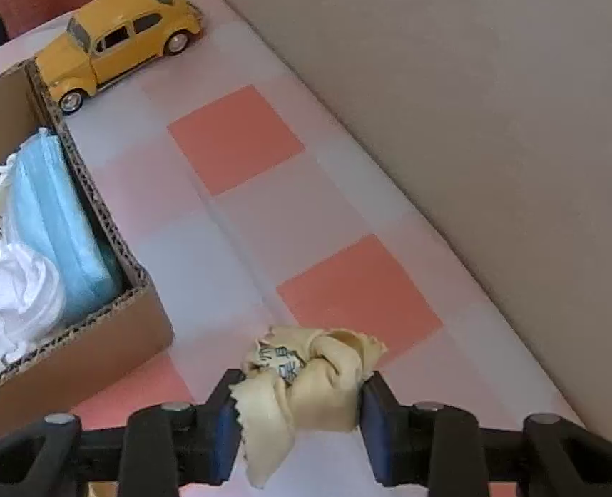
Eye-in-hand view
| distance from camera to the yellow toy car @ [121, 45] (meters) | 0.279 |
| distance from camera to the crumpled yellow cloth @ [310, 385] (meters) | 0.136 |
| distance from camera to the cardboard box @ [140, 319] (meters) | 0.178 |
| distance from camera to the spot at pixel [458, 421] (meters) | 0.098 |
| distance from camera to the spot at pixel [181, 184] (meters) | 0.263 |
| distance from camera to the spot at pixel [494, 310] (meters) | 0.242 |
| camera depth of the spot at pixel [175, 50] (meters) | 0.307 |
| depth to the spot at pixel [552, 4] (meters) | 0.141 |
